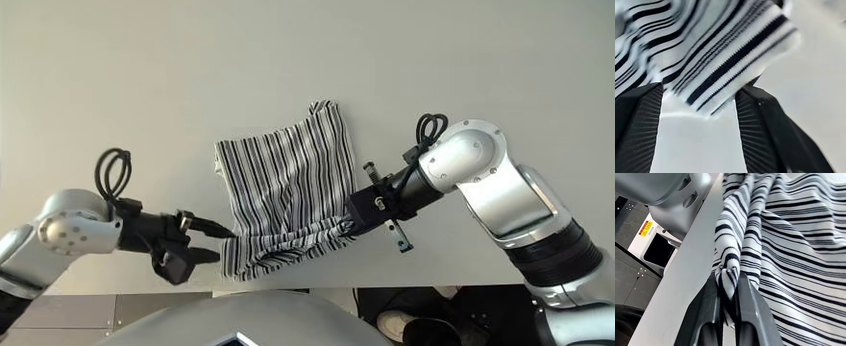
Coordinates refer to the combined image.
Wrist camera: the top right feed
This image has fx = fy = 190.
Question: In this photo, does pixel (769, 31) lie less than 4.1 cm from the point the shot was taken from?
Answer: No.

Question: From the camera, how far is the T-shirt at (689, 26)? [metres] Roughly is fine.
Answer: Approximately 0.10 m.

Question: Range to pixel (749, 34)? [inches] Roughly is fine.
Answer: Looks like 4 in.

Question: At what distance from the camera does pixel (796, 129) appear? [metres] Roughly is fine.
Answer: That's 0.07 m.

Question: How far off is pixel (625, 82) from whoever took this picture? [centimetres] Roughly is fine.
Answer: Estimated at 13 cm.

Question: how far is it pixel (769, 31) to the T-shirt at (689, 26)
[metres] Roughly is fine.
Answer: Approximately 0.05 m.

